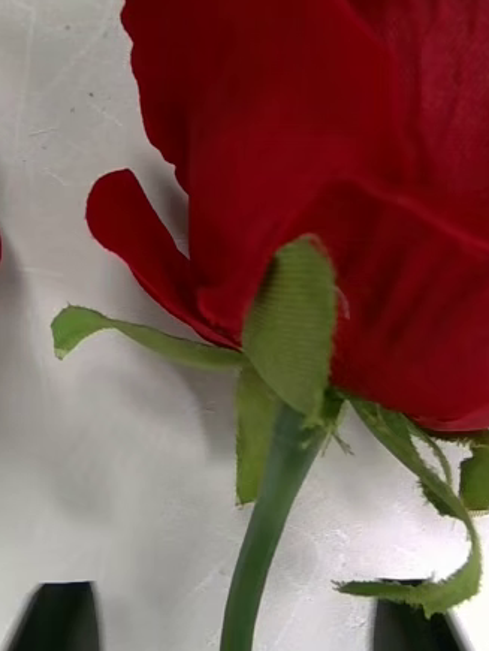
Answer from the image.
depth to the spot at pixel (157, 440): 11.5 centimeters.
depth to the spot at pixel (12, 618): 12.0 centimeters.
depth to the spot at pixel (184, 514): 11.8 centimeters.
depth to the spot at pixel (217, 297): 6.5 centimeters.
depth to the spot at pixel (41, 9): 10.2 centimeters.
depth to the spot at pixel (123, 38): 10.3 centimeters.
